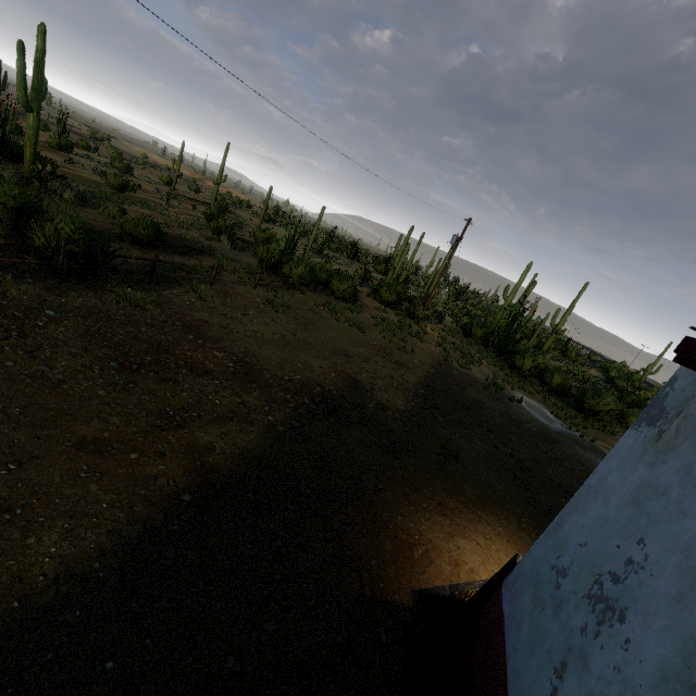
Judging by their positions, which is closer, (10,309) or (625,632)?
(625,632)

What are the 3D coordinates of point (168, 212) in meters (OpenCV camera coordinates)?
(-15.78, -11.87, 30.52)

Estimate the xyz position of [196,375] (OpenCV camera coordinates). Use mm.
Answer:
(-3244, 593, 7441)

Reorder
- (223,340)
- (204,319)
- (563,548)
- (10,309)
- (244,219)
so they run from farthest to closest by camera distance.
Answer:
(244,219), (204,319), (223,340), (10,309), (563,548)

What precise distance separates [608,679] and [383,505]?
3.88 m

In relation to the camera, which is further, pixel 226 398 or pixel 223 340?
pixel 223 340

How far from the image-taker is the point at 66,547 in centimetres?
350

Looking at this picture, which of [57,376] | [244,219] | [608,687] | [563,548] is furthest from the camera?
[244,219]

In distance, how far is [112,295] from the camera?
32.0 ft

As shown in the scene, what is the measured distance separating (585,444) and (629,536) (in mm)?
15889

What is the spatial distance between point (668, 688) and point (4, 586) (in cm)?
495

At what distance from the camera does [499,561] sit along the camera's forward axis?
593 cm

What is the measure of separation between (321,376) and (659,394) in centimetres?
764

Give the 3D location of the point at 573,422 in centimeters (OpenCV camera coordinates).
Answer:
(1178, 389, 1817)

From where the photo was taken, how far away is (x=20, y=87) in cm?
1825

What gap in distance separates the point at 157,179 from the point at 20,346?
66841mm

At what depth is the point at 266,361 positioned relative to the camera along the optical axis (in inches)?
375

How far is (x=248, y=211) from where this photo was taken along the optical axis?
2864 inches

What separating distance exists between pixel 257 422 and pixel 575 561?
16.8 feet

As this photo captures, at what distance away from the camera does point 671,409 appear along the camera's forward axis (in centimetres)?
308

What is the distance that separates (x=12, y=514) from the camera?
3.59 meters

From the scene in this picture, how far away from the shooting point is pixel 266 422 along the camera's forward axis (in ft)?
22.0

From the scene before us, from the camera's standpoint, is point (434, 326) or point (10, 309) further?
point (434, 326)
